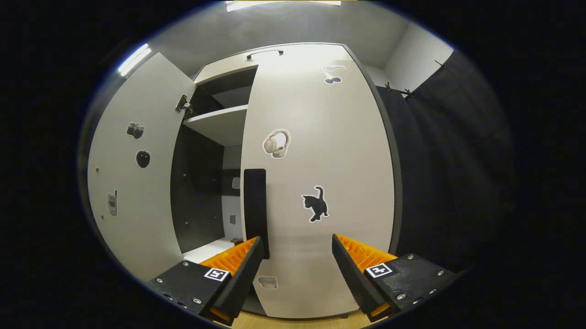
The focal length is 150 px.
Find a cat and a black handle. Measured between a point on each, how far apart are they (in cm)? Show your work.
Cat: at (316, 203), depth ≈ 21.1 cm
Black handle: at (255, 210), depth ≈ 19.1 cm
Difference across the image ≈ 8.7 cm
Depth difference = 21.1 - 19.1 = 2.0 cm
Total distance = √(difference across the image² + depth difference²) = √(8.7² + 2.0²) = 8.9 cm
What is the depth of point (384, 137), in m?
0.218
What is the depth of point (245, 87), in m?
0.398
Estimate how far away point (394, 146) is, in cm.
21.3
